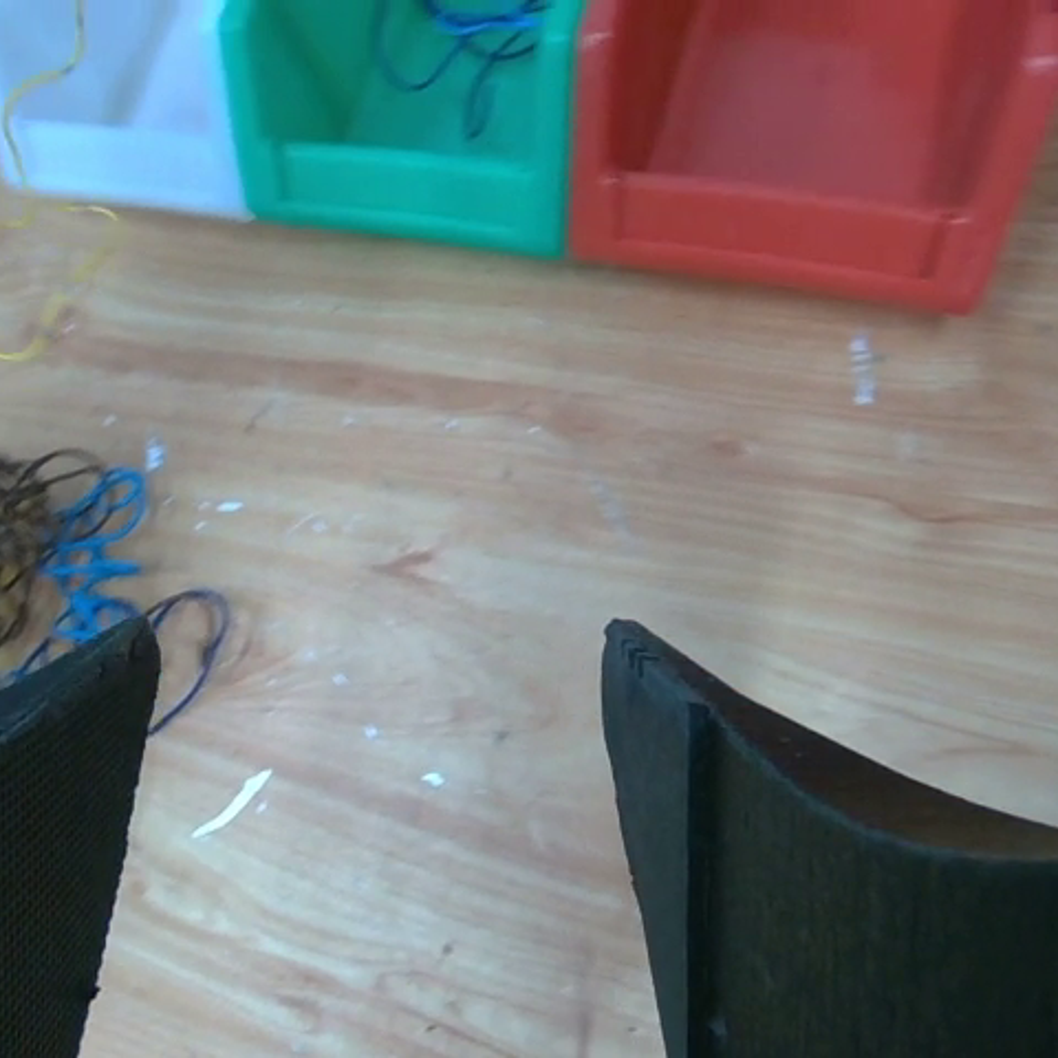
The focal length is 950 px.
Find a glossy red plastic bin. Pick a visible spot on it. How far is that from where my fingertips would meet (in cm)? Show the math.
Where the fingertips would meet: pixel (381, 648), depth ~ 14.9 cm
Glossy red plastic bin: pixel (814, 131), depth ~ 31.6 cm
Ahead = object depth - fingertip depth = 31.6 - 14.9 = 16.7 cm
Right of the fingertips ~ 13.9 cm
Down from the fingertips ~ -15.1 cm
Total distance = sqrt(ahead**2 + right**2 + down**2) = sqrt(16.7**2 + 13.9**2 + (-15.1)**2) = 26.5 cm
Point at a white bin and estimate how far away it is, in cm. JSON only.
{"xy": [164, 155], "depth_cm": 35.3}
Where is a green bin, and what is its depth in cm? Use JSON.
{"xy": [437, 164], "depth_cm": 30.8}
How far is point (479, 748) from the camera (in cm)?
30.1
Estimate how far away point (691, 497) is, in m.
0.300
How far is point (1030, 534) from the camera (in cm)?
26.8
